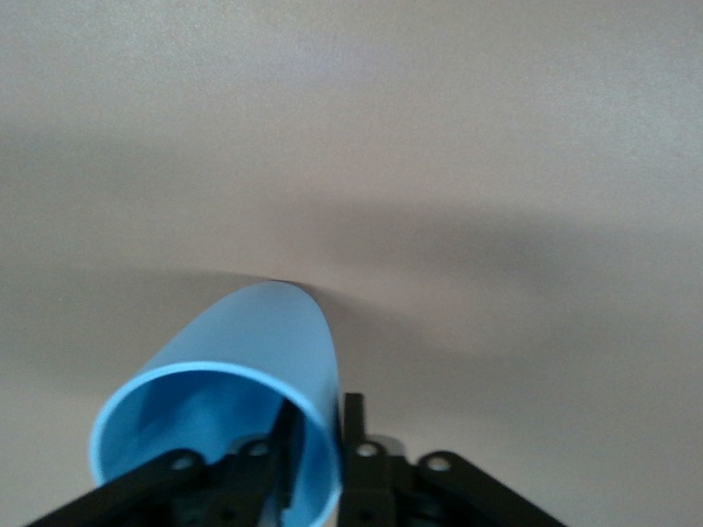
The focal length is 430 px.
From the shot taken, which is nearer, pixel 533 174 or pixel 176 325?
pixel 533 174

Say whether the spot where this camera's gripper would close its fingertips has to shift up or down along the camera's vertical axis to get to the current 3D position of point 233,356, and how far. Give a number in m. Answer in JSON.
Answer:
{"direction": "up", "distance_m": 0.033}

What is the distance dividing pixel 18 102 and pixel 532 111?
236 millimetres

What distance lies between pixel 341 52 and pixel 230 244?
0.343ft

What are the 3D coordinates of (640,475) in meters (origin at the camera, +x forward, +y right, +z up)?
(0.263, 0.179, -0.132)

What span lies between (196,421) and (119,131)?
136 mm

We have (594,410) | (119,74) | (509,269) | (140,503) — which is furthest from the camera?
(594,410)

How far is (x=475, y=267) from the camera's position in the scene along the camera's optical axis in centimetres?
22.0

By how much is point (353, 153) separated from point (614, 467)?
249mm

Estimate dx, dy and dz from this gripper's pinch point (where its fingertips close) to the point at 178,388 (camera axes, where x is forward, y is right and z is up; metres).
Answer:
(0.012, -0.062, 0.009)

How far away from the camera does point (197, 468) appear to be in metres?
0.109

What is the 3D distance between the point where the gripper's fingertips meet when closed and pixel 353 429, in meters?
0.036

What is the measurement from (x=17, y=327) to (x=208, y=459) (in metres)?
0.143

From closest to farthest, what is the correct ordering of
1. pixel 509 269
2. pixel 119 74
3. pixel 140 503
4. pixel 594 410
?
pixel 140 503
pixel 119 74
pixel 509 269
pixel 594 410

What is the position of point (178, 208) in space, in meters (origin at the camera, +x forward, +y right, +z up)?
(0.208, -0.086, 0.028)

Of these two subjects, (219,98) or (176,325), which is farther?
(176,325)

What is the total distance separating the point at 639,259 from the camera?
21.9cm

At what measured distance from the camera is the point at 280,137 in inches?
7.81

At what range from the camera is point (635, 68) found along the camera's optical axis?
191 mm

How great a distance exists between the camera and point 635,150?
0.664 feet

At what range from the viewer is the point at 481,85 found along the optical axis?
0.192 metres

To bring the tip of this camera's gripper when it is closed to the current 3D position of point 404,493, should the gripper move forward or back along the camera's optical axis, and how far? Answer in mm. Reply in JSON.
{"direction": "back", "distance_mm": 57}

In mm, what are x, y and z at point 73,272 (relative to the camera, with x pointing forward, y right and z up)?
(217, -145, -4)

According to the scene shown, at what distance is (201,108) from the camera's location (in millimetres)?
194

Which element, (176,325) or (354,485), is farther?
(176,325)

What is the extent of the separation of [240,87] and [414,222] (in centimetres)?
10.3

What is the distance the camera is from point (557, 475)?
263 millimetres
